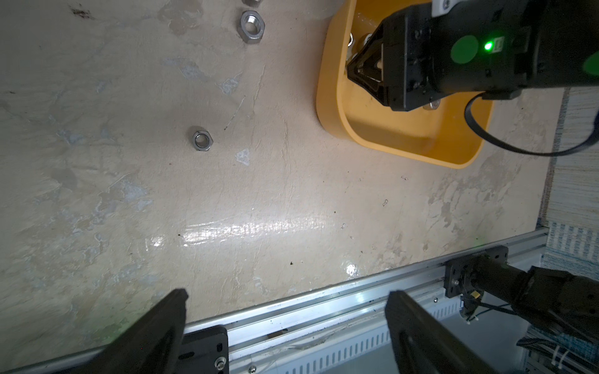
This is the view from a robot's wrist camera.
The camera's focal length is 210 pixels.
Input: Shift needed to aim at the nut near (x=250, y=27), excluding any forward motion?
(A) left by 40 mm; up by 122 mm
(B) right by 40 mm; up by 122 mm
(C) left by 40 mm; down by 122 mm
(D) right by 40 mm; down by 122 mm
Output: A
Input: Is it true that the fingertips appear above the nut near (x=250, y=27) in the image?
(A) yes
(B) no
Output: B
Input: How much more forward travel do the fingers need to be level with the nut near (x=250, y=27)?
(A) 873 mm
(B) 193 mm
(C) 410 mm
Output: B
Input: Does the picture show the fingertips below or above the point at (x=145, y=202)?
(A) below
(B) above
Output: A
